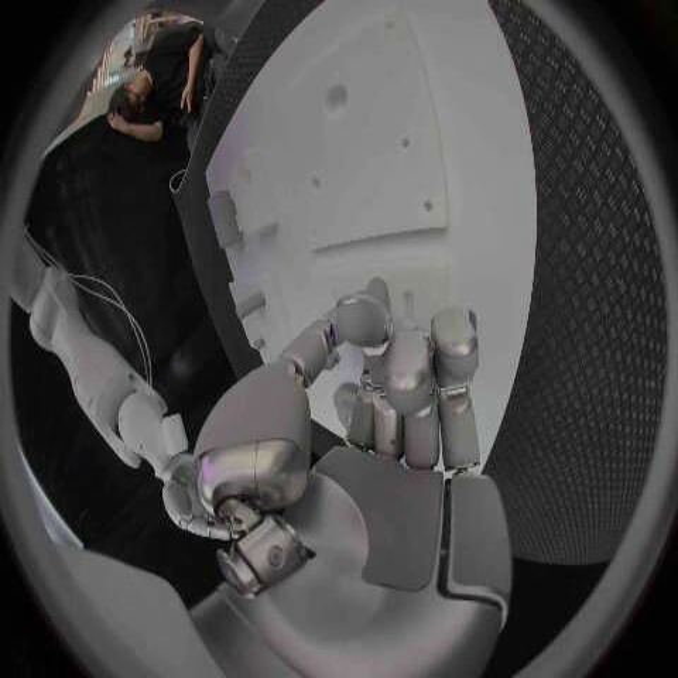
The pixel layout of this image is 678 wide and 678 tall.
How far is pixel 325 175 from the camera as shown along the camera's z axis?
120 mm

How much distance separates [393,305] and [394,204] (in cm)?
5.4

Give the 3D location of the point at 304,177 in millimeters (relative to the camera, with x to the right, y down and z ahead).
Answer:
(-32, -105, 132)

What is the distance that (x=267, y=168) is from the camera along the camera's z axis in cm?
15.2

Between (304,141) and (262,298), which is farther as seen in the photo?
(262,298)

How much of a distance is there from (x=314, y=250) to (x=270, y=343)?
0.149 m

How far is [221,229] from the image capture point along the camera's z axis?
7.62 inches

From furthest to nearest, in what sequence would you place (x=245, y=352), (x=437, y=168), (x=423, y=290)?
(x=245, y=352) > (x=423, y=290) > (x=437, y=168)

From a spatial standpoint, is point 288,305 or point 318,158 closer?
point 318,158

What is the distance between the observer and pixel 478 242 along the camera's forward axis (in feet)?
0.289

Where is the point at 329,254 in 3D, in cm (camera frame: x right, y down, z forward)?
(-1.1, -5.6, 15.3)

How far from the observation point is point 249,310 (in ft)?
0.681

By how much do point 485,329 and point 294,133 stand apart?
0.614 ft

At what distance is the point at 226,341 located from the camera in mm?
490

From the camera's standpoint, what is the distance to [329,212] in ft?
0.427

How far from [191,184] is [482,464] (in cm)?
60.2

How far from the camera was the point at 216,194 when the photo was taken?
18.6 centimetres
